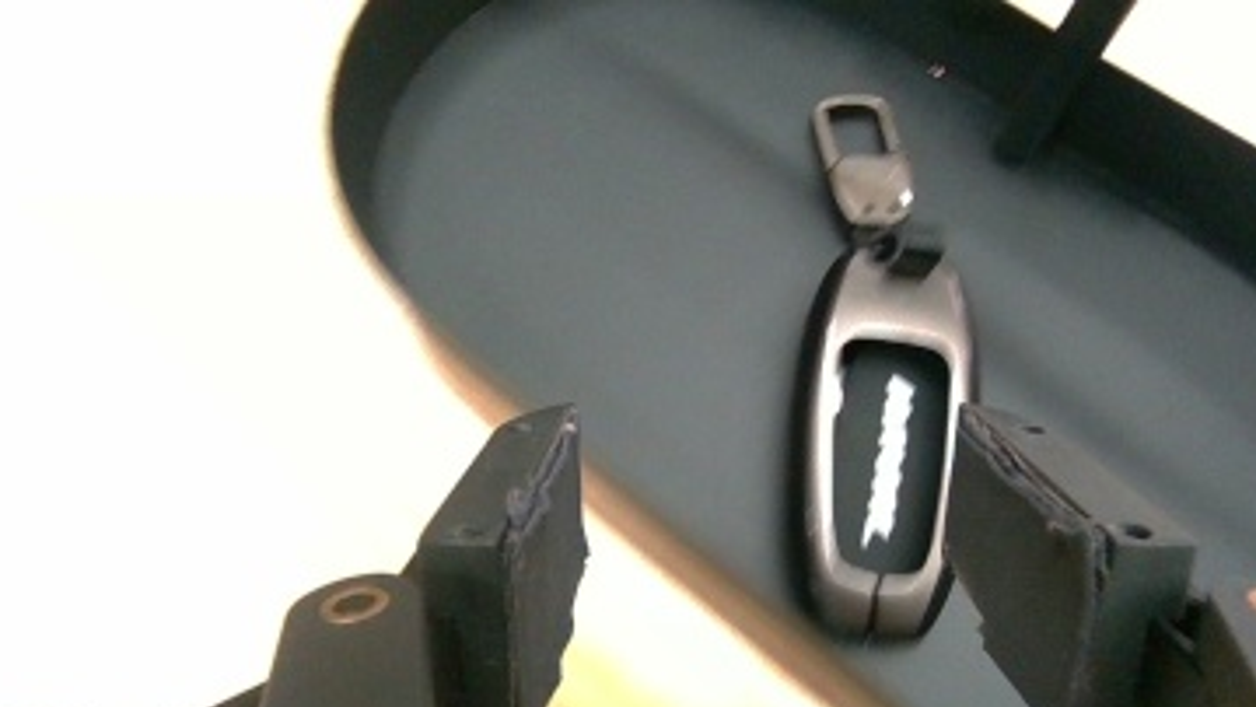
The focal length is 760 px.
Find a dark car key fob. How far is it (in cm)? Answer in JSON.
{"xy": [886, 351], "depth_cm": 17.4}
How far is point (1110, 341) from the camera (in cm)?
19.4
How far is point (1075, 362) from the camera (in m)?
0.192
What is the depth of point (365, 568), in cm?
17.3
